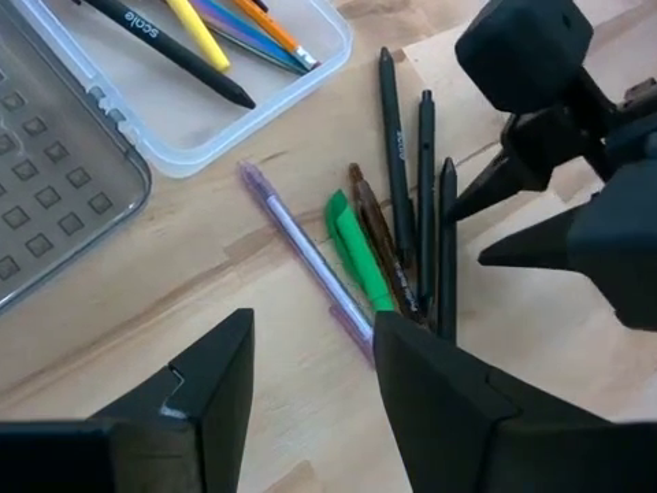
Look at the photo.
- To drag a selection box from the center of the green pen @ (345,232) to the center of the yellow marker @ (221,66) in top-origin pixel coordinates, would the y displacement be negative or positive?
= negative
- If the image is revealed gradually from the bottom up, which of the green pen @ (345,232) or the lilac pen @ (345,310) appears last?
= the green pen
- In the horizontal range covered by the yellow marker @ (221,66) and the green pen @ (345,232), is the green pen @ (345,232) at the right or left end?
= right
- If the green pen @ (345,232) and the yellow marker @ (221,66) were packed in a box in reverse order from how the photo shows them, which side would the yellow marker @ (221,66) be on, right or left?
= right
